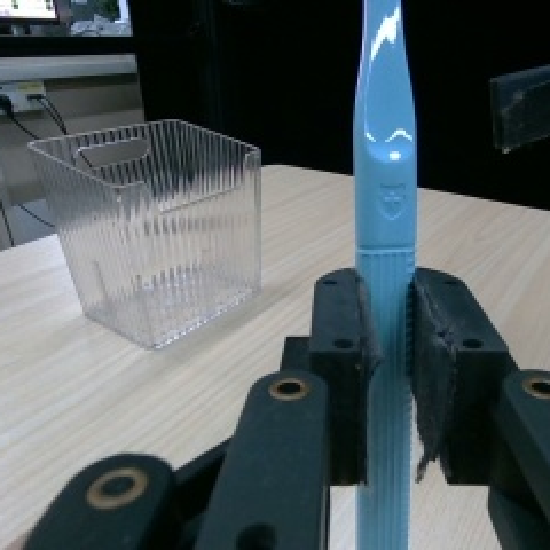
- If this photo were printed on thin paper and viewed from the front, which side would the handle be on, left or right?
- Right
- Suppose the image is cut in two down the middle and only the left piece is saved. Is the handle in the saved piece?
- No
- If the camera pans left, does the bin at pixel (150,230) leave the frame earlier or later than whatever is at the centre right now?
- Later
